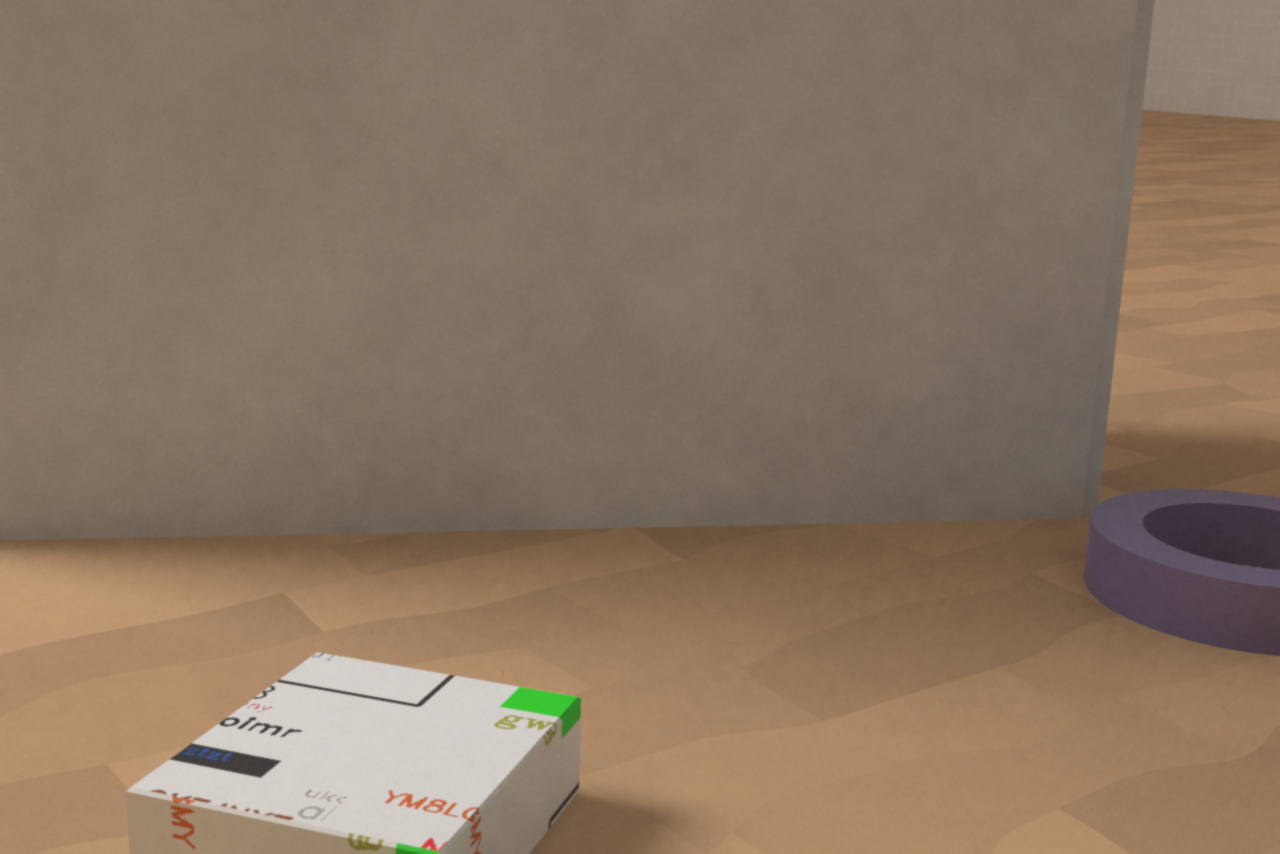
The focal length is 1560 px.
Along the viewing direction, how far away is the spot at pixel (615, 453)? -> Somewhere near 621 mm.
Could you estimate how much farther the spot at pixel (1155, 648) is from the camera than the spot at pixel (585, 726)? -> Close to 71 mm.
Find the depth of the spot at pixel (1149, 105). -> Approximately 4101 mm.
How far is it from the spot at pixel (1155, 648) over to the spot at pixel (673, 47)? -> 276 mm
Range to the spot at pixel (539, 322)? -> Looks like 603 mm.
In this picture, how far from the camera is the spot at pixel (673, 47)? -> 584 mm from the camera.
